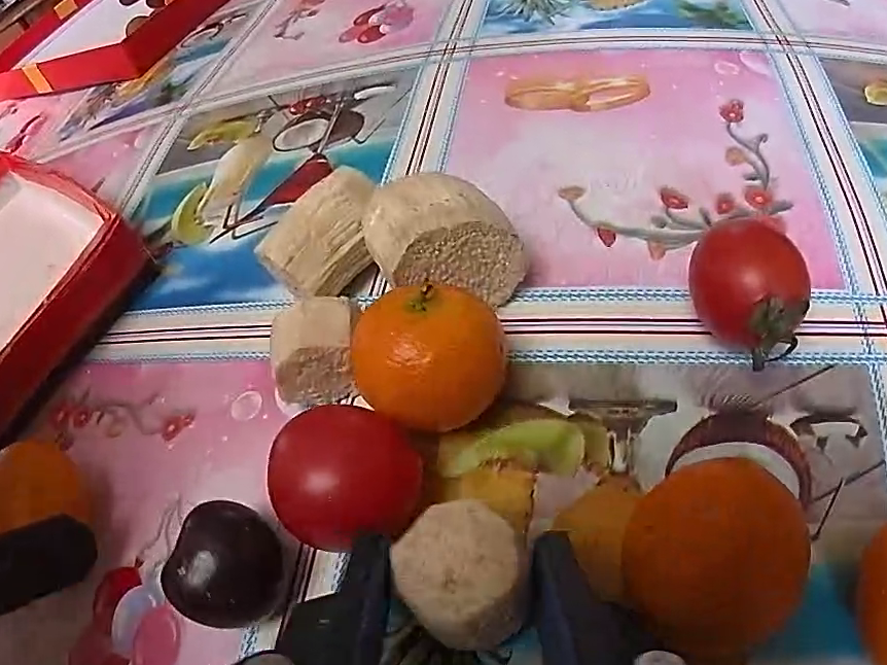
If the tomato near 346,474 were stacked directly on top of the green fruit near 545,446, which way would the tomato near 346,474 have to shift sideways in the image: left or right? right
Going left to right through the image, is the tomato near 346,474 the first of the green fruit near 545,446 and the tomato near 346,474 you would count? yes
